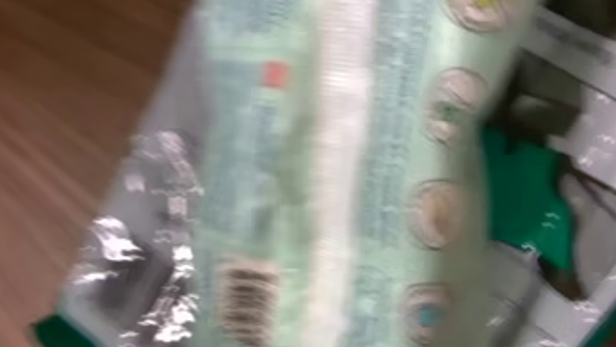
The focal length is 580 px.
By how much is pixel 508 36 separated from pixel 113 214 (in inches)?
5.06

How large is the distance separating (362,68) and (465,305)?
0.052 meters

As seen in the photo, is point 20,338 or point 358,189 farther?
point 20,338

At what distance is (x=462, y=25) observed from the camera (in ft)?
0.329

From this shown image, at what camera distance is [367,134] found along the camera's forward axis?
0.363 feet

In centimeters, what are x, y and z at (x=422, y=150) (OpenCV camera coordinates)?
(2.1, -0.4, 10.6)

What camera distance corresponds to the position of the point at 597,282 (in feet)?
0.386

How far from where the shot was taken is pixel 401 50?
10.6cm

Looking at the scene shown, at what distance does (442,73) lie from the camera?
4.05 inches

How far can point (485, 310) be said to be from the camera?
12.7 centimetres

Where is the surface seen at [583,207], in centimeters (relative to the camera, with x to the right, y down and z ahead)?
(5.6, 0.7, 11.8)

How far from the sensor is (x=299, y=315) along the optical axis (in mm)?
123

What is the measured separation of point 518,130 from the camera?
0.123 meters

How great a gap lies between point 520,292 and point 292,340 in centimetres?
5.1

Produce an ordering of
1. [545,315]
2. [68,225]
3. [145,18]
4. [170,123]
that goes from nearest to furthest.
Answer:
[545,315]
[170,123]
[145,18]
[68,225]

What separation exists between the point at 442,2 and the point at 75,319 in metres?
0.156

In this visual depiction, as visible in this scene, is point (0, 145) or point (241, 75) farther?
point (0, 145)

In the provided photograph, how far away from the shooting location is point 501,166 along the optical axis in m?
0.125

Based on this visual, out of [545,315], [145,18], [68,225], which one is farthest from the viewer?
[68,225]

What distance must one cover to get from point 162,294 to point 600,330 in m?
0.117

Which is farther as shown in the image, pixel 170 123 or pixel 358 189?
pixel 170 123

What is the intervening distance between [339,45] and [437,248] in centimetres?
4.3

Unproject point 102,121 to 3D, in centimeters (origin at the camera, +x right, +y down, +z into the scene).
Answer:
(-7.2, -1.8, 20.3)
